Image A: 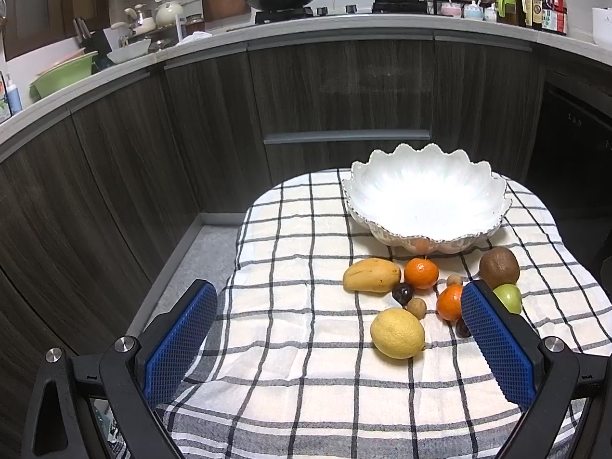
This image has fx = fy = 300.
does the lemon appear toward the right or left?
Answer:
Right.
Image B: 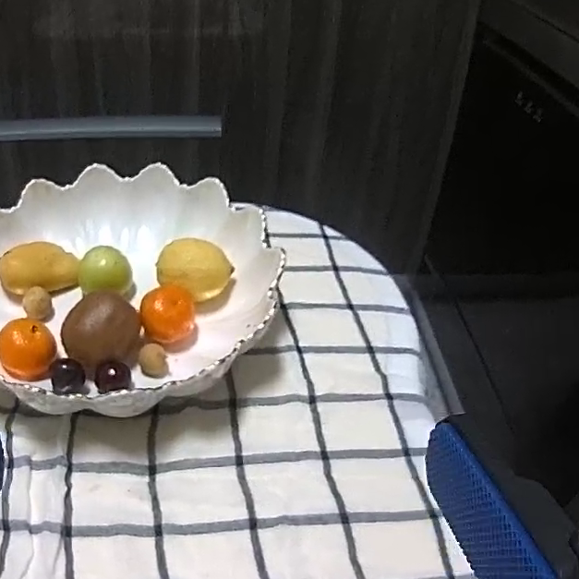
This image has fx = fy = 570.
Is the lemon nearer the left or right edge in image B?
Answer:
Left.
